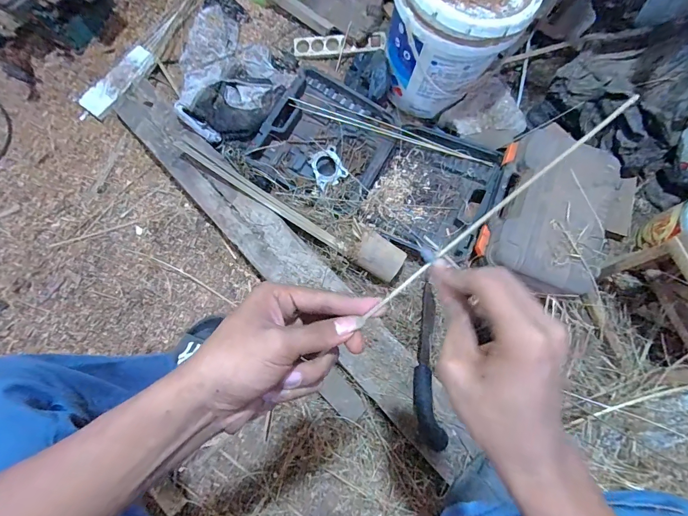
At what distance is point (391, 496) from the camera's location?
68.6 cm

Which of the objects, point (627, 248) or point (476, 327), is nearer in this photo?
point (476, 327)

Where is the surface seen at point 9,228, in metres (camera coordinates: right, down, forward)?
(-0.791, -0.071, 0.864)

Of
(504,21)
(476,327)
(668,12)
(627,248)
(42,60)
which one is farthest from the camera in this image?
(668,12)

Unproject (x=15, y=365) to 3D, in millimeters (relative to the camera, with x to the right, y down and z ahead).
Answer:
(-292, 95, 324)

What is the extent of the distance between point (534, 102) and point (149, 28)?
3.691 ft

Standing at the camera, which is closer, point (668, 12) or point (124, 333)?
point (124, 333)

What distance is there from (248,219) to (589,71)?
98.9 cm

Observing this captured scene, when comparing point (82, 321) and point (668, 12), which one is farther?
point (668, 12)

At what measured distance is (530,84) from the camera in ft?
3.608

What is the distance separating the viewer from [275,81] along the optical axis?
0.978m

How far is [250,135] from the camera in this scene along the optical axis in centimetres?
88.9

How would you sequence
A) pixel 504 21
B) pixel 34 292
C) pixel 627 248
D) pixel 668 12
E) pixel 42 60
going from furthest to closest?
pixel 668 12
pixel 42 60
pixel 627 248
pixel 34 292
pixel 504 21

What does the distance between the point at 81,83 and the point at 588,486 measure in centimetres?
130.6

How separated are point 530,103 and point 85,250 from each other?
4.124ft

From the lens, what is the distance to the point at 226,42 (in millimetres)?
1001

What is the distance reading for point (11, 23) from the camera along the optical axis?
1031 mm

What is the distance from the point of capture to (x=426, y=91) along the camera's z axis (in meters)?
0.923

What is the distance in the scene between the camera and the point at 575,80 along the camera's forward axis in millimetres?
979

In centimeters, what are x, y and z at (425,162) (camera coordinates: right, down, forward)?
(20.6, -24.2, 92.5)

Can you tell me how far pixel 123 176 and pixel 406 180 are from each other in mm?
716

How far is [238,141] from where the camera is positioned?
88.8 centimetres

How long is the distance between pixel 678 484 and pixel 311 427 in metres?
0.587
